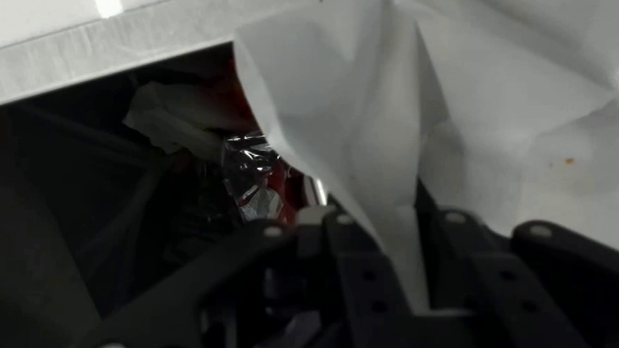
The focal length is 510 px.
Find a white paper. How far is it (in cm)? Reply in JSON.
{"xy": [403, 86], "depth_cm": 15.8}
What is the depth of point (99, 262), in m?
0.465
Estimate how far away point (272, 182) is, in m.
0.464
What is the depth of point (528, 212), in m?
0.181
